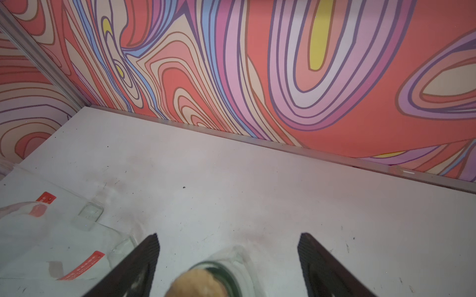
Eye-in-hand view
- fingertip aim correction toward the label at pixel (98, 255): 186mm to the left and 143mm down.
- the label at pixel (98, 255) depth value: 234mm.
